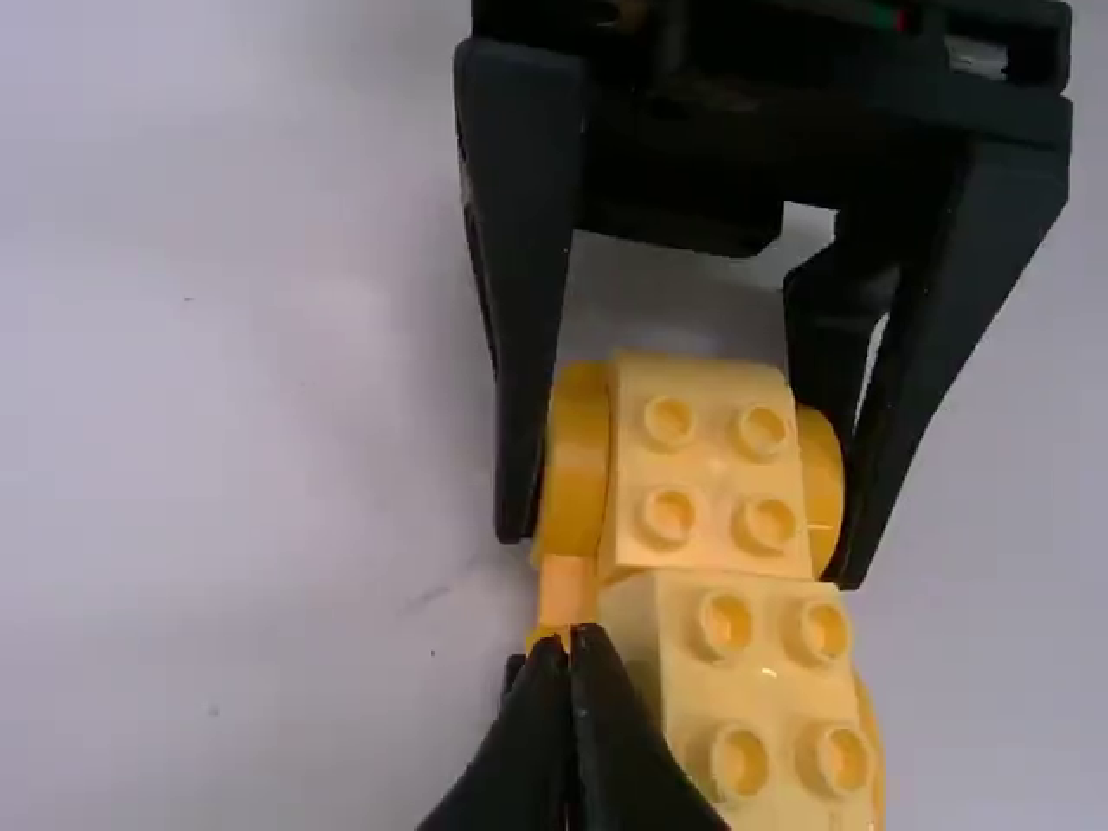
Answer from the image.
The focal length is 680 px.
open gripper how much for the yellow block near <705, 483>?
Answer: My estimate is 3.3 centimetres.
i need the depth for the yellow block near <705, 483>
Answer: Approximately 11.0 centimetres.
